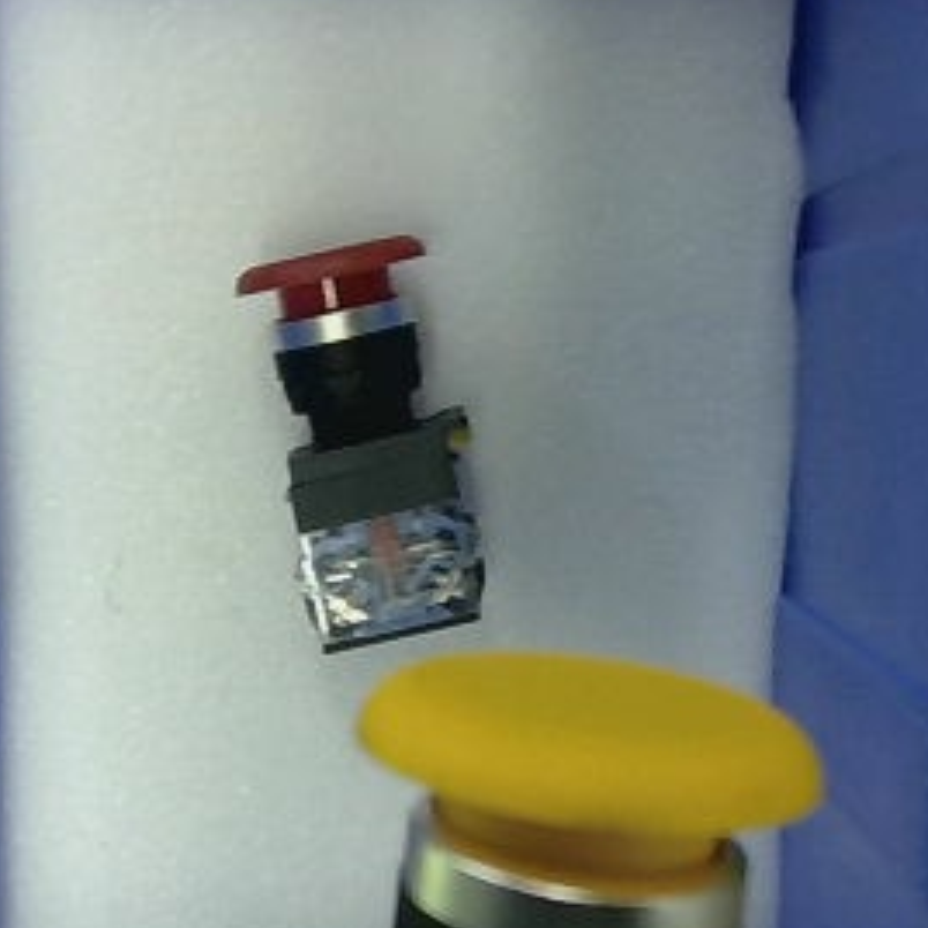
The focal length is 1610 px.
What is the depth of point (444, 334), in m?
0.34
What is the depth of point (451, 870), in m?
0.13
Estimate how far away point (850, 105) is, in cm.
30.1
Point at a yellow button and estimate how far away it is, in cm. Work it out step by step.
Pixel: (580, 742)
Edges: (361, 718), (818, 769)
Size in pixels = √((818 - 361)² + (769 - 718)²) = 460 px
Actual size ≈ 4.0 cm
Depth = focal length × actual size / size in pixels = 1610 × 4.0 / 460 = 14.0 cm
